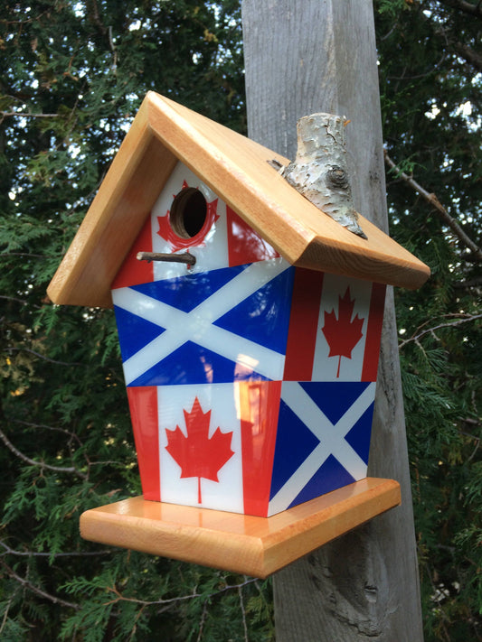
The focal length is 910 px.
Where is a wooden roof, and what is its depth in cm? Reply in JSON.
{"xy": [235, 187], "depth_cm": 47.4}
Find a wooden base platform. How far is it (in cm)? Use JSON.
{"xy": [238, 529], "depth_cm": 46.9}
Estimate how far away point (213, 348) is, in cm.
52.1
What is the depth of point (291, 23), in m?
0.61
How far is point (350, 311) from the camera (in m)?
0.55
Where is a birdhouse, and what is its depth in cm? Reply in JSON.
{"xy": [232, 320], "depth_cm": 51.3}
